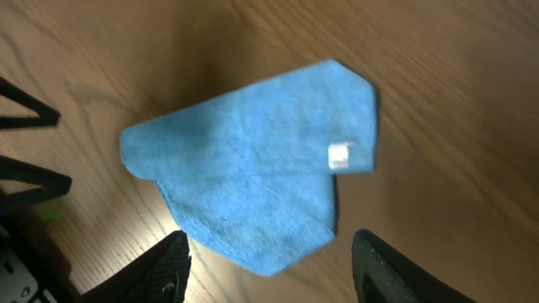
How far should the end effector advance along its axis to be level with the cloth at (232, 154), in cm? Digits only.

22.0

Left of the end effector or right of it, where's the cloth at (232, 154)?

left

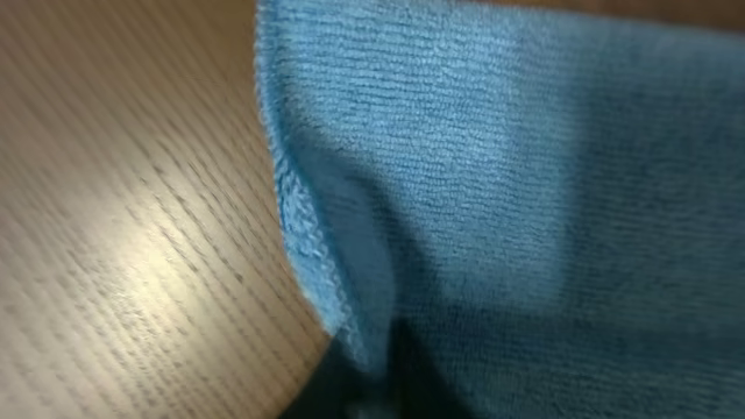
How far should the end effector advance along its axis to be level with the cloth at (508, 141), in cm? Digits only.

3.1

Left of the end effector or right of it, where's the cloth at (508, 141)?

right

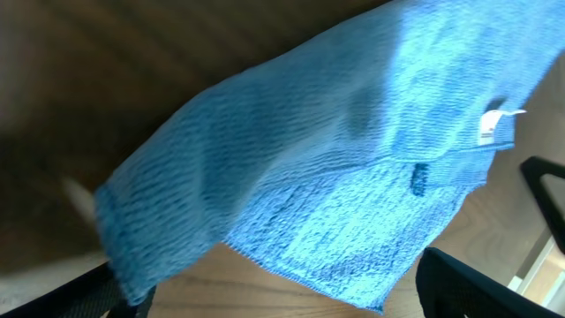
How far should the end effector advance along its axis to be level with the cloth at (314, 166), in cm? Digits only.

3.7

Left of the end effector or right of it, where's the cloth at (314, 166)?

right

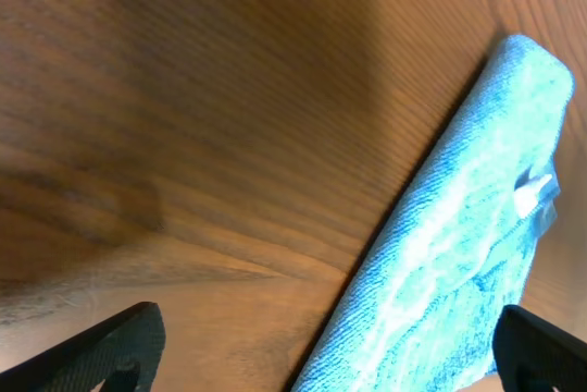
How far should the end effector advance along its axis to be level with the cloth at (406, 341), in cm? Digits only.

8.7

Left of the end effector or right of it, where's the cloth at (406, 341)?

right

